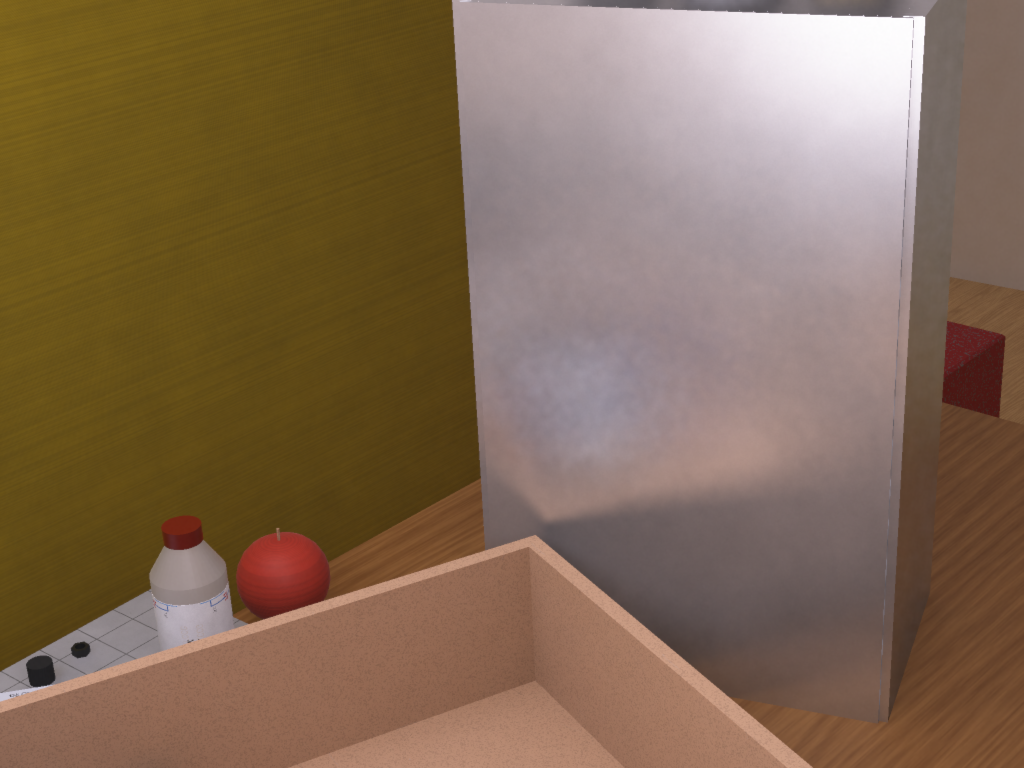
<question>Determine whether the nut at pixel (80, 649) is positioned farther from the camera than point (306, 263).</question>
<answer>Nope</answer>
<question>How much distance separates the camera from the cap at pixel (40, 671)? No need to be exact.</question>
<answer>Roughly 4 feet</answer>
<question>Give the depth of point (109, 319) relative to the camera. No need to be exact.</question>
<answer>Roughly 6 feet</answer>
<question>Say the depth of the bottle at pixel (189, 586). No need to be exact.</question>
<answer>Roughly 4 feet</answer>
